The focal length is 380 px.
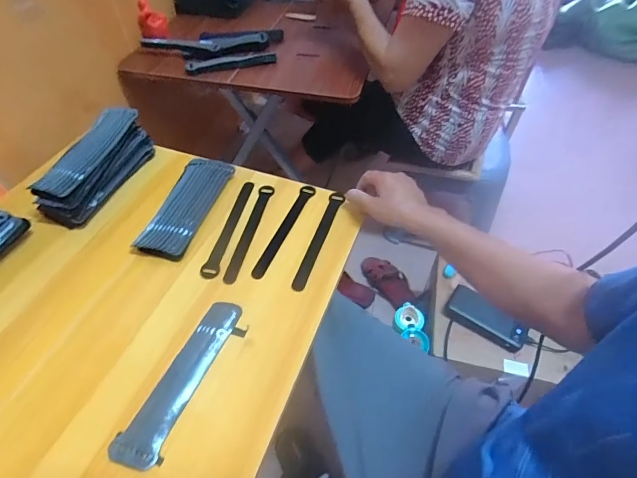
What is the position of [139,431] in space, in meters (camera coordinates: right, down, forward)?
(-0.195, 0.209, 0.412)

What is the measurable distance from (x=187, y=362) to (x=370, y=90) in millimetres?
644

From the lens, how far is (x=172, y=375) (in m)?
0.45

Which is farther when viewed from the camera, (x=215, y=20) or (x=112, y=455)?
(x=215, y=20)

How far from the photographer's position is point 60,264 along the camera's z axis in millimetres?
581

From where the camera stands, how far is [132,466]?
38.9cm

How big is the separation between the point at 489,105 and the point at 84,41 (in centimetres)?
90.4

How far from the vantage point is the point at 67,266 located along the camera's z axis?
0.59 metres

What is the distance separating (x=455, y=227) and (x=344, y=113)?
505 millimetres

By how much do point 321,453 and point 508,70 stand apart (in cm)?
87.4

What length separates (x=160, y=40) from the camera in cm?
86.6

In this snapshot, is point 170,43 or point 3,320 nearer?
point 3,320

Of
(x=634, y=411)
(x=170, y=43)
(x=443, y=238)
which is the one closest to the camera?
(x=634, y=411)

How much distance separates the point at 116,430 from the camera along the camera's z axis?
413 millimetres

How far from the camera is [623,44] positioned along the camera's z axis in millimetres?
1839

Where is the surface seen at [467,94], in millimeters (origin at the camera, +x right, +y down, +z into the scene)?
(307, -296, 776)

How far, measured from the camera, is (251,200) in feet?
2.07

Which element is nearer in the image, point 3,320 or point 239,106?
point 3,320

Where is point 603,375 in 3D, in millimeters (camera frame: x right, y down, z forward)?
(212, 101, 281)

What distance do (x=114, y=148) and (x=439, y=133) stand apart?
647mm

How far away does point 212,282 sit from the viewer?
0.53 meters

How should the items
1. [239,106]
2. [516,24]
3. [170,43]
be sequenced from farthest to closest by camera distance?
[239,106], [170,43], [516,24]

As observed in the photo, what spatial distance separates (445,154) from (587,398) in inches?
26.46
